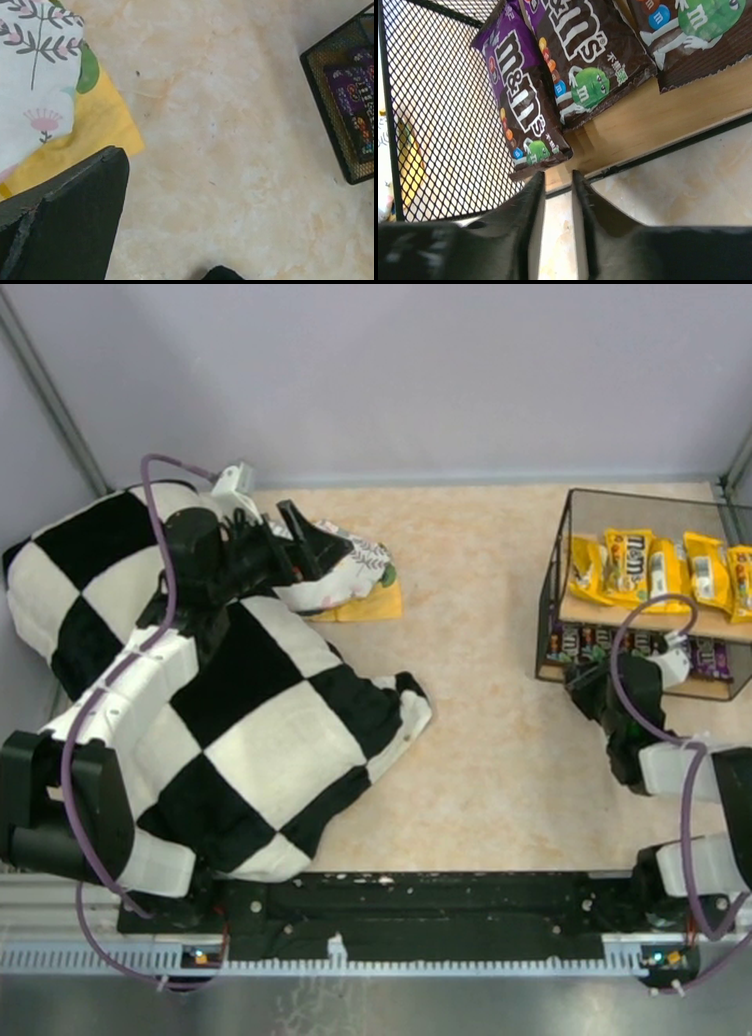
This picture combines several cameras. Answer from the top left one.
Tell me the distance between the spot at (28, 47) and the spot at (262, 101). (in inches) 9.2 in.
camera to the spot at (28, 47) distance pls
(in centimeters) 34.5 cm.
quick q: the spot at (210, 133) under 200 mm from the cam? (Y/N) N.
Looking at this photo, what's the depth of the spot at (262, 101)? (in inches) 18.9 in.
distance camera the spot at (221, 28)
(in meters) 0.482 m.
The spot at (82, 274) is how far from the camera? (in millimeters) 119 mm.
